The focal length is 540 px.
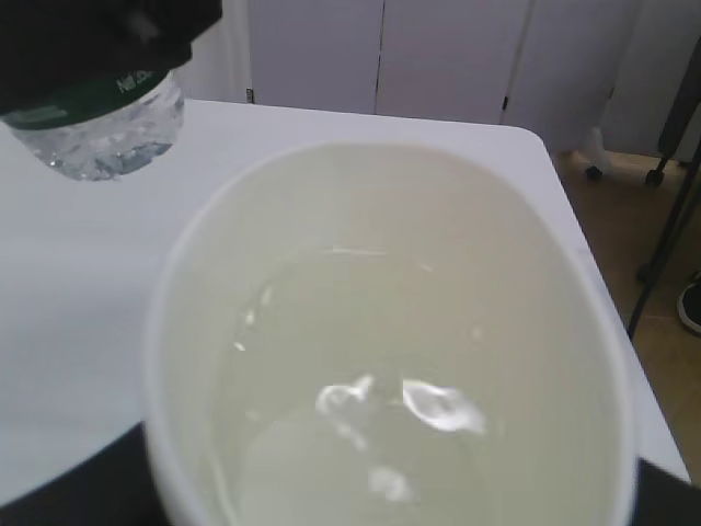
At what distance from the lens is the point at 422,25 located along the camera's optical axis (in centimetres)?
119.3

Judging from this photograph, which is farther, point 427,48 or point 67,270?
point 427,48

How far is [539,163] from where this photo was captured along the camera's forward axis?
0.477 meters

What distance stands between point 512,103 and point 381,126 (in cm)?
91.3

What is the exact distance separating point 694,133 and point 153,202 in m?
1.379

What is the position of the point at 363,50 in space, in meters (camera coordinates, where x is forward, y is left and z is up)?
(1.227, -0.029, 0.440)

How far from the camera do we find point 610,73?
4.212ft

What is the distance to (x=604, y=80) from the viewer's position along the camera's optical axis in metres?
1.293

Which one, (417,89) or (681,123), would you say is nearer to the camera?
(681,123)

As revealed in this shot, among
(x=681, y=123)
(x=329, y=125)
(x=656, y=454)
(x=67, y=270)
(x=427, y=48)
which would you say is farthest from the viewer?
(x=427, y=48)

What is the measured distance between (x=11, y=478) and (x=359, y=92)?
116.5 cm

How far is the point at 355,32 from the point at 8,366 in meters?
1.078

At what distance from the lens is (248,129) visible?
1.636 ft

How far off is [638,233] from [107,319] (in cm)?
124.5

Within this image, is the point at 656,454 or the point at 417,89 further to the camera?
the point at 417,89

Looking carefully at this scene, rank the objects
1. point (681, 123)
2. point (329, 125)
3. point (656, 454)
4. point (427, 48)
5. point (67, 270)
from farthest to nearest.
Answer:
point (427, 48) → point (681, 123) → point (329, 125) → point (67, 270) → point (656, 454)

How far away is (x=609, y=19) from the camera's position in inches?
47.07

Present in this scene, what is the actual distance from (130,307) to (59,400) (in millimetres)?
66

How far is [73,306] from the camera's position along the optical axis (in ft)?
1.040

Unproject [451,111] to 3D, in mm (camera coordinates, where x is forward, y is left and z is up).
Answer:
(1329, -249, 330)

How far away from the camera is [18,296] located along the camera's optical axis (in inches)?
12.75

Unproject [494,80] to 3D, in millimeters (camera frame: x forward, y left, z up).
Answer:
(1280, -340, 389)

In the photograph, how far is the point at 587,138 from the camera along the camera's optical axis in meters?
1.382
